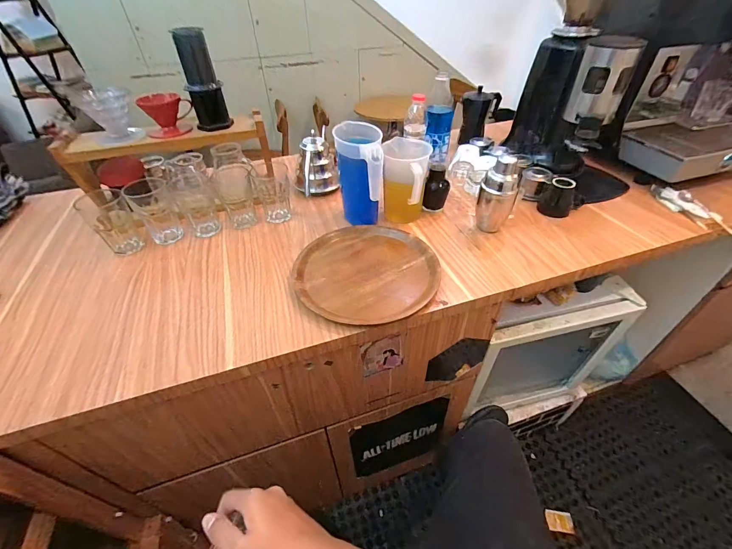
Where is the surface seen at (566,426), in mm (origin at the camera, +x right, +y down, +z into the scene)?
(819, 620, 1347)

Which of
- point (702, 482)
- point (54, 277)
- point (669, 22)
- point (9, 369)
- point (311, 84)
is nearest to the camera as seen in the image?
point (9, 369)

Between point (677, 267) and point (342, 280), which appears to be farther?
point (677, 267)

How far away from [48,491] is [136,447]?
158mm

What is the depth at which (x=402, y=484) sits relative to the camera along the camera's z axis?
121.7 cm

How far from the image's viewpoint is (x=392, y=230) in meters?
0.764

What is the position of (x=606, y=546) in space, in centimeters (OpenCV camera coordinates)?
(79.3, 89.6, 108.8)

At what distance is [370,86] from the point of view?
8.078ft

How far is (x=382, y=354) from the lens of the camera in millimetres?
653

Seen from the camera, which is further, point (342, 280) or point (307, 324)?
point (342, 280)

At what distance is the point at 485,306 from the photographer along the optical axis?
65.4cm

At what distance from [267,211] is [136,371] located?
1.462 ft

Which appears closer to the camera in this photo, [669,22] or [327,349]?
[327,349]

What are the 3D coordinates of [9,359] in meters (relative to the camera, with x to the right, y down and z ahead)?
(-0.592, 0.141, 0.548)

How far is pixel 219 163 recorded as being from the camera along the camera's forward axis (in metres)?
0.905

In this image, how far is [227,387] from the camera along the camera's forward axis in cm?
56.0

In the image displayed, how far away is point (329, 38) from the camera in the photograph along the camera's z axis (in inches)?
84.70

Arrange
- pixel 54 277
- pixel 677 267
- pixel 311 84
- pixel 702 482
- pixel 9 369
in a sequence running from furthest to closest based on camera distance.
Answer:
pixel 311 84
pixel 702 482
pixel 677 267
pixel 54 277
pixel 9 369

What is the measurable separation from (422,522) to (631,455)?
33.72 inches

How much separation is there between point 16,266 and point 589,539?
5.914ft

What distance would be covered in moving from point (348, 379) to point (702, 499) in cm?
144.8

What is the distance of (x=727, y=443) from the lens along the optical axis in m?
1.273

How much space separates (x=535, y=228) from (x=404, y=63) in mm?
2172
